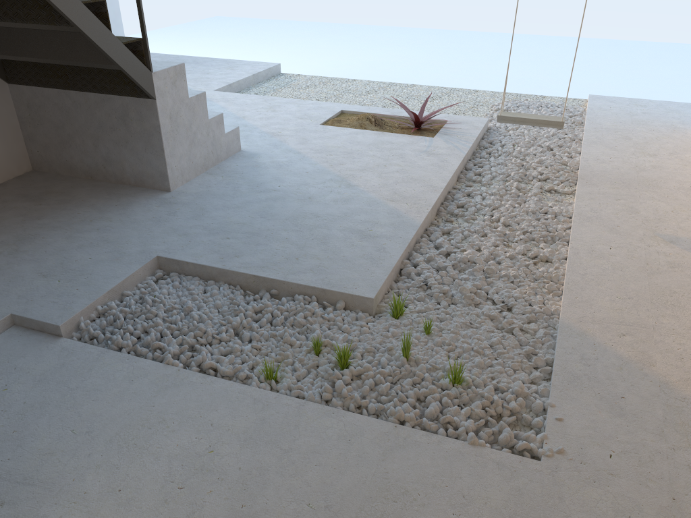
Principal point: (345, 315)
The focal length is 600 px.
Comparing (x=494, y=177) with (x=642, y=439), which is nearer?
(x=642, y=439)

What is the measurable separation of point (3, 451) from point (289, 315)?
127 centimetres

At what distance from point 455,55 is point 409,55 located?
3.07 feet

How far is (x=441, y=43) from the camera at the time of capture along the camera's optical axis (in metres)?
13.5

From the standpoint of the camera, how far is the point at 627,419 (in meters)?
2.19

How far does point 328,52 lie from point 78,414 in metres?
11.9

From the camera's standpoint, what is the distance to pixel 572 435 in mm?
2118

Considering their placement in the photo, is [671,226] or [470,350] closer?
[470,350]

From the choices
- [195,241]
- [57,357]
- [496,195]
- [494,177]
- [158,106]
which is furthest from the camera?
[494,177]

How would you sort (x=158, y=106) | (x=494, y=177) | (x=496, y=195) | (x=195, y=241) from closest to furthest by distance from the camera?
(x=195, y=241) < (x=158, y=106) < (x=496, y=195) < (x=494, y=177)

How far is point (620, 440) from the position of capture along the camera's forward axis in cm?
210

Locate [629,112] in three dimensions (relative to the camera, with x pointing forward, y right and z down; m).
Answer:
(5.84, 2.78, -1.99)

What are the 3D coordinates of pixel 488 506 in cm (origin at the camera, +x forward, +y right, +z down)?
(186, 45, 60)

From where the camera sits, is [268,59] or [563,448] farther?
[268,59]

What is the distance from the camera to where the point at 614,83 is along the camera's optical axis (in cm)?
1013

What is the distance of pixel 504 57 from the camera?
1211cm

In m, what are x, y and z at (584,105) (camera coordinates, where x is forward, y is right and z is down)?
(6.29, 2.52, -2.21)

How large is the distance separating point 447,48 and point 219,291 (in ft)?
38.7

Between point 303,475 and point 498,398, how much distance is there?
798 millimetres

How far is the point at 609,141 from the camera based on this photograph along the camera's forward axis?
16.6ft

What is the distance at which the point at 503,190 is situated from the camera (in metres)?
4.13

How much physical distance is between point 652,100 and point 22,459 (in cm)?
665

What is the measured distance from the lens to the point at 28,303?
272 cm
